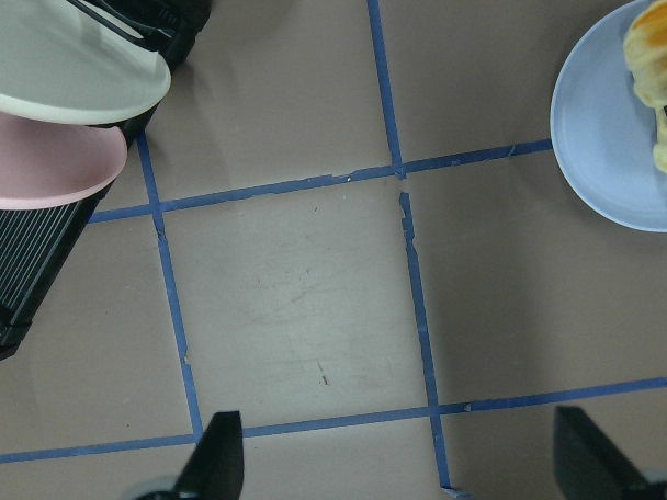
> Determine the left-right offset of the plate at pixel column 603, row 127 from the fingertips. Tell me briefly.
Estimate: 8.2 inches to the right.
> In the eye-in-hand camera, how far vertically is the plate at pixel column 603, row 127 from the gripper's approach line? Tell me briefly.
Offset is 4.8 inches up.
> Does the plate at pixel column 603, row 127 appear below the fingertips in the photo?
No.
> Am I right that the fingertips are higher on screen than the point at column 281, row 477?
Yes.
